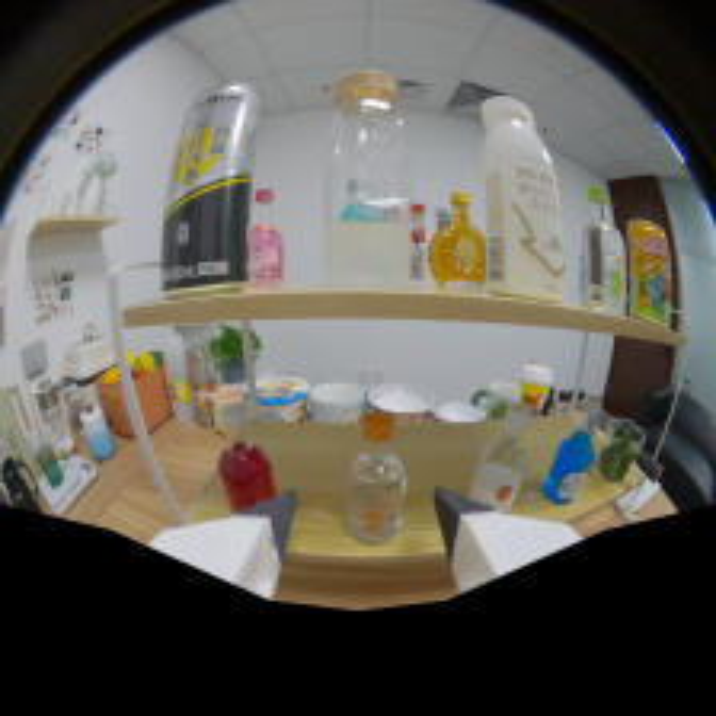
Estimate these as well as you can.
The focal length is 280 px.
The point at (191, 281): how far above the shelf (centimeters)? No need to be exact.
18 cm

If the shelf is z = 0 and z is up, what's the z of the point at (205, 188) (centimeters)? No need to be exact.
23 cm

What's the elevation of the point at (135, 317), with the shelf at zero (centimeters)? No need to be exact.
16 cm

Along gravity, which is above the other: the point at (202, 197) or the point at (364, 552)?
the point at (202, 197)

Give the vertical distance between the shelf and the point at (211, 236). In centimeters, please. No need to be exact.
20 cm

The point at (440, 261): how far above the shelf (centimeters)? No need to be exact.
19 cm

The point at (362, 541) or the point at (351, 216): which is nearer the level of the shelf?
the point at (362, 541)

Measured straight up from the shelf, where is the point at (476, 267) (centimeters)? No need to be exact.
19 cm

